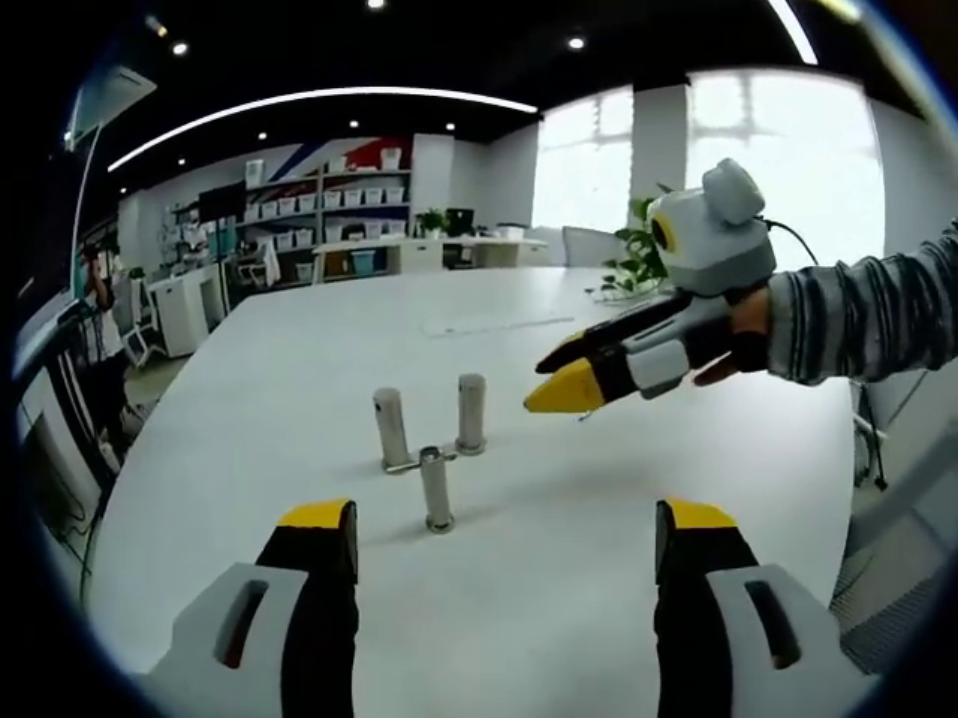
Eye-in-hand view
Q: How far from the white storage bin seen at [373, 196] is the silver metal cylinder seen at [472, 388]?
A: 516.6 centimeters
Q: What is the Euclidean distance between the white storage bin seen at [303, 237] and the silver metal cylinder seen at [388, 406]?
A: 521.2 centimeters
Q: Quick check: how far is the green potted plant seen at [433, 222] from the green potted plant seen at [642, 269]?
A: 284.7 centimeters
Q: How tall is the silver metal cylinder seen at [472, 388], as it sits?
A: 6.5 centimeters
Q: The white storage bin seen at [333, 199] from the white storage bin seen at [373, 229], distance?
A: 85.9 centimeters
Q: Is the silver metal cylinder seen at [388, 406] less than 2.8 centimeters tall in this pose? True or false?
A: False
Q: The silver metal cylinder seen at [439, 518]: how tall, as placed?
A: 6.3 centimeters
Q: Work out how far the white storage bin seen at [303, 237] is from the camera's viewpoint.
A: 396.7 centimeters
